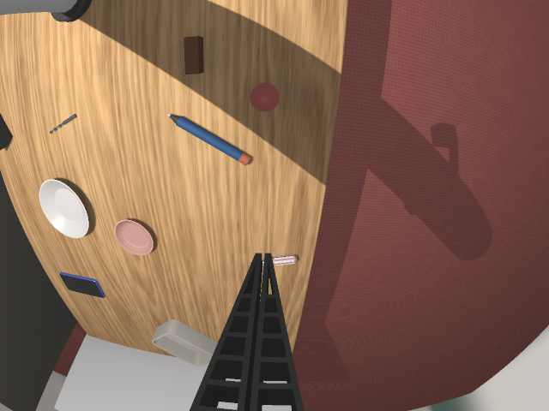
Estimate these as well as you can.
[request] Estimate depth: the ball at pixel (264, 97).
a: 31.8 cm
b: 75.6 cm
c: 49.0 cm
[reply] a
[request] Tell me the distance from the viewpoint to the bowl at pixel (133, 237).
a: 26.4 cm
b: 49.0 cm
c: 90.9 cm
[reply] b
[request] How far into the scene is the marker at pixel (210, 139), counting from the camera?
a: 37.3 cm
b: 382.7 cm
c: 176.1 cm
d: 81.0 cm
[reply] a
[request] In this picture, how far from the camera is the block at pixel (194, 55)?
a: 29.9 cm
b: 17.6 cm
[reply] a
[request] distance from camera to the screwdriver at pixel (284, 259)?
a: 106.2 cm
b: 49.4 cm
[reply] b
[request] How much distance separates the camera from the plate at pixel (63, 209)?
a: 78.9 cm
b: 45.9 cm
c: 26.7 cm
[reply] b
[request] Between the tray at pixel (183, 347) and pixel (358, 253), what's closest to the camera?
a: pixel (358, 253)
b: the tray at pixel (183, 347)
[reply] b
